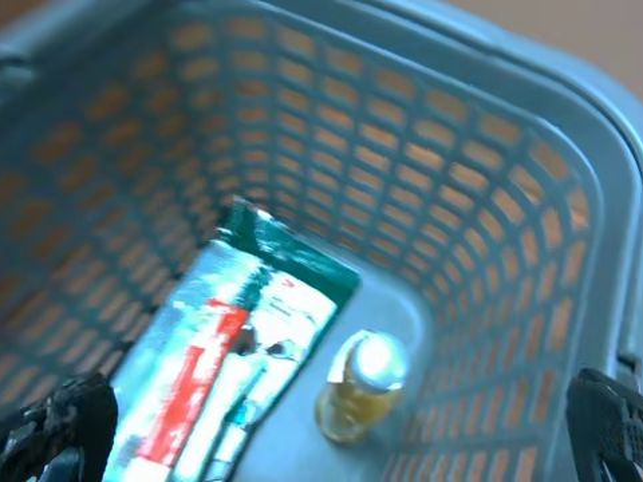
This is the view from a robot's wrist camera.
Q1. Could you tell me how far apart the small bottle located at (358, 382) and the flat packet located at (228, 355) really are? I need it in centimeters. Roughly is fine.
A1. 14

Q2. How much distance separates the camera from the small bottle located at (358, 382)? I need it in centimeters. Roughly is fine.
A2. 23

Q3. How much farther away does point (75, 101) sit than point (3, 74)? I need it in centimeters. Roughly is fine.
A3. 3

